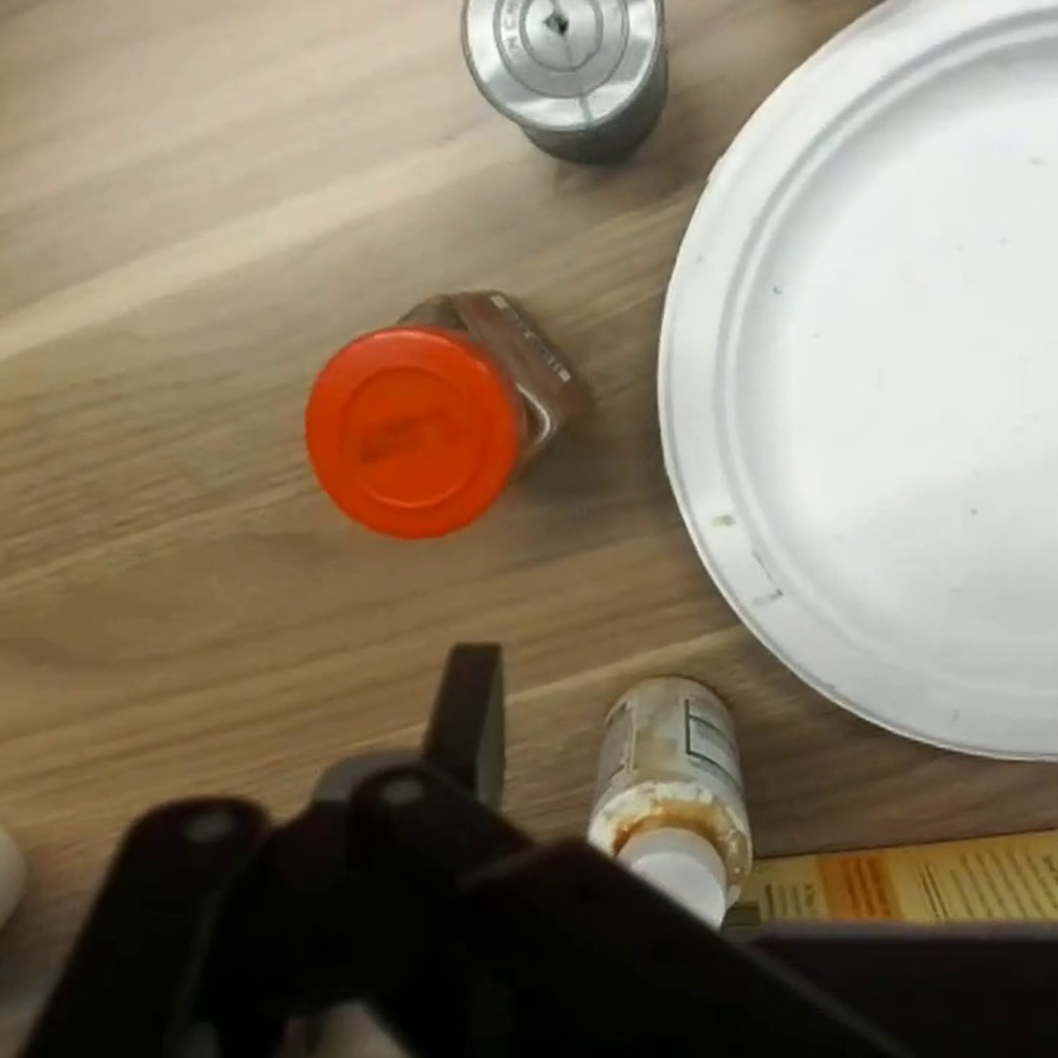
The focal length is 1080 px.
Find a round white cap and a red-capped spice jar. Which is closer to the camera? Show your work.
Round white cap: pixel (667, 854), depth ≈ 24.4 cm
Red-capped spice jar: pixel (451, 394), depth ≈ 21.4 cm
Comparison: 21.4 < 24.4
Answer: red-capped spice jar
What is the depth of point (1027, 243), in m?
0.297
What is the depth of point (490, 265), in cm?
31.3
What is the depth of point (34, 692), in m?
0.358
